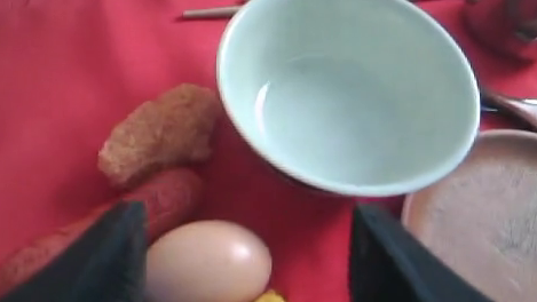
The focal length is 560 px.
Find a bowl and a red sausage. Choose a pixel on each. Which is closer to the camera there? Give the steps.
Bowl: at (348, 84), depth ≈ 32.3 cm
Red sausage: at (173, 195), depth ≈ 25.4 cm
Comparison: 25.4 < 32.3
Closer to the camera: red sausage
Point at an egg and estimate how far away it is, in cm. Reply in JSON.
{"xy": [206, 269], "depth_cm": 22.7}
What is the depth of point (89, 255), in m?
0.091
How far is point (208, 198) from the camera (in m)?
0.281
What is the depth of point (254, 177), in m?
0.291
